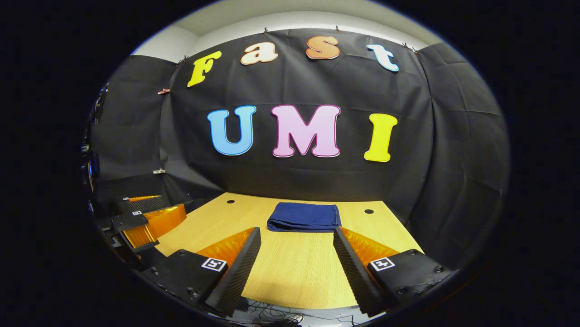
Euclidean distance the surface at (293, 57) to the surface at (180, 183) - 1042 mm
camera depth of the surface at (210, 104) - 630 mm
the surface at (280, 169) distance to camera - 770 mm
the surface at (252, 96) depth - 623 mm
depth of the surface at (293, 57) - 527 mm
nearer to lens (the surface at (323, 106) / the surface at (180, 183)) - the surface at (323, 106)
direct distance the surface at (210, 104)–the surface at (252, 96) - 247 mm
